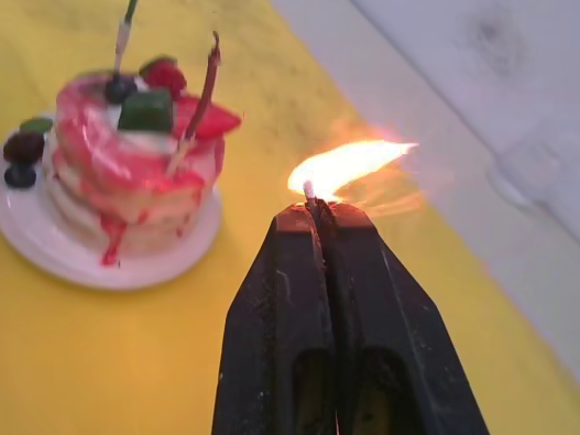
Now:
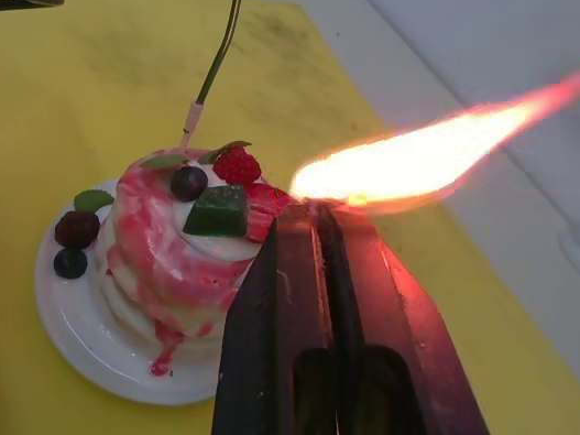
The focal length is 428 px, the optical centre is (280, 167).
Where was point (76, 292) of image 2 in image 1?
[27, 200]
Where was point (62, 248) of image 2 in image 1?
[11, 164]
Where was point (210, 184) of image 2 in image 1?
[139, 90]
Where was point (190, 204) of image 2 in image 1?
[121, 105]
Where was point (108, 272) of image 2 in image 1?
[54, 176]
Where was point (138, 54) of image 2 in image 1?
[76, 2]
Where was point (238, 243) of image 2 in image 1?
[166, 138]
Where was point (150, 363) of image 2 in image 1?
[100, 256]
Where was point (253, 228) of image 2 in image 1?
[178, 124]
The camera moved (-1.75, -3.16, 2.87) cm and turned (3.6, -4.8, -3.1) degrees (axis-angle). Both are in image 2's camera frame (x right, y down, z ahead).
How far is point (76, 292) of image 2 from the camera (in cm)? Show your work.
In image 1: (27, 200)
Lens distortion: small
Corrected for the turn = (27, 200) rotated by (-3.6, 4.8, 3.1) degrees = (70, 213)
Parallax in y = 213 - 292 = -79 px
Pixels from centre = 213 - 167 = 46 px
Depth = (focal length * move down - pixels from centre * move ahead) / parallax = (428 * (-3.16) - 46 * 2.87) / (-79) = (-1352.48 - 132.02) / (-79) = -1484.5 / (-79) = 18.8 cm
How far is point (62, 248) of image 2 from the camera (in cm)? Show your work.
In image 1: (11, 164)
Lens distortion: small
Corrected for the turn = (11, 164) rotated by (-3.6, 4.8, 3.1) degrees = (58, 177)
Parallax in y = 177 - 248 = -71 px
Pixels from centre = 177 - 167 = 10 px
Depth = (focal length * move down - pixels from centre * move ahead) / parallax = (428 * (-3.16) - 10 * 2.87) / (-71) = (-1352.48 - 28.7) / (-71) = -1381.18 / (-71) = 19.5 cm
